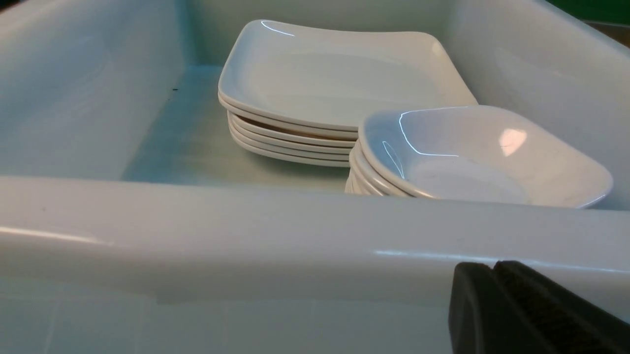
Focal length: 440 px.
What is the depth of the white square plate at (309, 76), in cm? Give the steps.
Actual span ≈ 24.0 cm
Edge pixels: (223, 68), (467, 88)
Apparent span = sqrt((467 - 223)^2 + (88 - 68)^2) = 245 px
Distance from the camera = focal length * actual span / apparent span = 440 * 24.0 / 245 = 43.1 cm
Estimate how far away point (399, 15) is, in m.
0.547
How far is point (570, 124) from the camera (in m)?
0.326
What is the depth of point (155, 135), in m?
0.438
